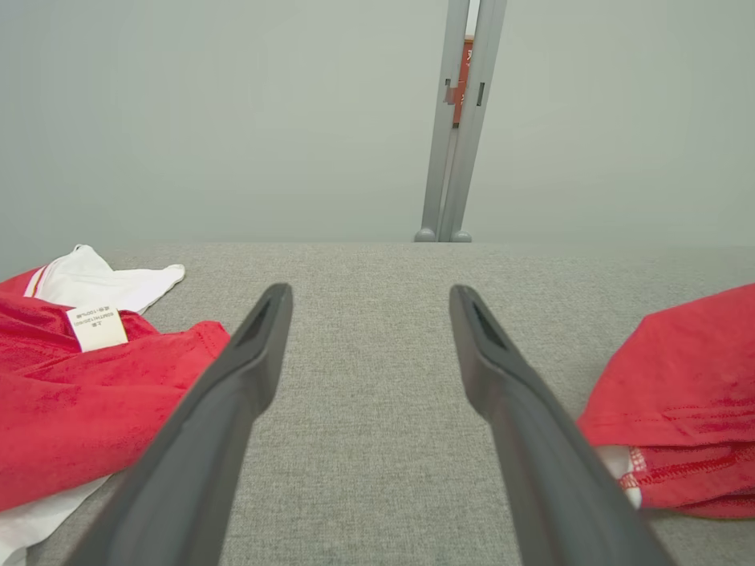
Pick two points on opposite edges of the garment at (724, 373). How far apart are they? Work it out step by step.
Real span ≈ 12.1 cm
Opposite edges: (724, 292), (724, 517)
Span in pixels = 517 - 292 = 225 px
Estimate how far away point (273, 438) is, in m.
0.216
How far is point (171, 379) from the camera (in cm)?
23.1
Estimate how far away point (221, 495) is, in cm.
6.5
